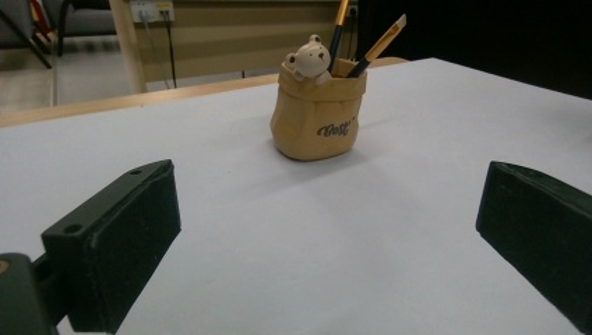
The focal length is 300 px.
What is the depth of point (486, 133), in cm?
36.0
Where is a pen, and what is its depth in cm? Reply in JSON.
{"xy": [365, 60], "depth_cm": 24.0}
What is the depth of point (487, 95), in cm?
47.2
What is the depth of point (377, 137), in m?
0.334
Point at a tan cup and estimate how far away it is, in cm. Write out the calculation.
Position in the image: (314, 126)
Opposite edges: (277, 102), (357, 115)
Size in pixels = √((357 − 277)² + (115 − 102)²) = 81 px
Physical size ≈ 7.3 cm
Distance from the camera = focal length × physical size / size in pixels = 300 × 7.3 / 81 = 27.0 cm
